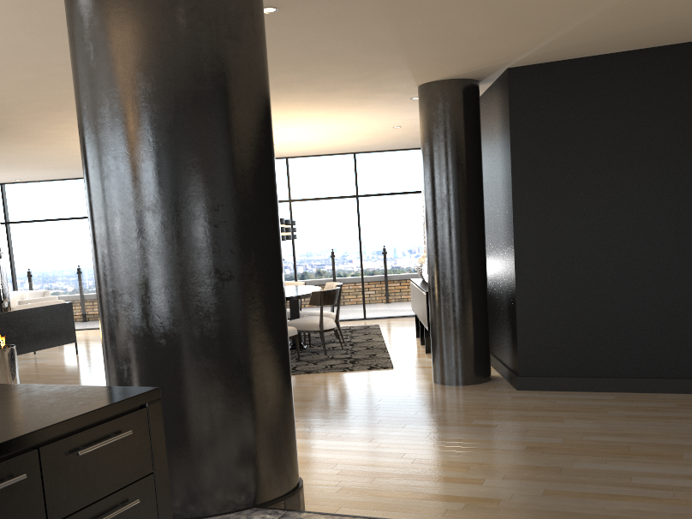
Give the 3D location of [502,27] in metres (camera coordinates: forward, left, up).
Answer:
(5.15, -1.03, 1.52)

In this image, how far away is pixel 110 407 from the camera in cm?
194

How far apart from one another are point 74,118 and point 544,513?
590cm

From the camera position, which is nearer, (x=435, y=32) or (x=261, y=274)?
(x=261, y=274)

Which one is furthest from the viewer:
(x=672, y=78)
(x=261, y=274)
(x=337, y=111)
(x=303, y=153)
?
(x=303, y=153)

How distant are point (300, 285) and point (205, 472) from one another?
7.28m

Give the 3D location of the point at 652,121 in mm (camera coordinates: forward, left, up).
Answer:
(6048, -2398, 1075)

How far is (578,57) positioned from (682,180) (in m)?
1.28

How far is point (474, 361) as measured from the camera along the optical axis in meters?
6.89

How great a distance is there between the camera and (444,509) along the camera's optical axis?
386 centimetres

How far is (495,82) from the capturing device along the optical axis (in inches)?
275

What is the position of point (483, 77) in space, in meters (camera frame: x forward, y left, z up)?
(6.82, -1.21, 1.59)

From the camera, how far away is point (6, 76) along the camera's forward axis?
5590mm

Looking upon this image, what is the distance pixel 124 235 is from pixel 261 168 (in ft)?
2.28

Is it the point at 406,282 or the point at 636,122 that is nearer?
the point at 636,122

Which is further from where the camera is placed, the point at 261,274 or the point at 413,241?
the point at 413,241

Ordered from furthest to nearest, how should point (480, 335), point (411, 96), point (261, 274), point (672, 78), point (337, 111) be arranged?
point (337, 111) > point (411, 96) > point (480, 335) > point (672, 78) > point (261, 274)

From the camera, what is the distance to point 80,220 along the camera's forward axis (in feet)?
45.2

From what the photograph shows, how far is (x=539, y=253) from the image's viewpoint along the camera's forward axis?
6432mm

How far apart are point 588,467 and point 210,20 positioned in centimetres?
319

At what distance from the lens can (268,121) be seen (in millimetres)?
3626

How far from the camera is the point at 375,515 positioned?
383 cm

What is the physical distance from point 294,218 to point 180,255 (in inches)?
364
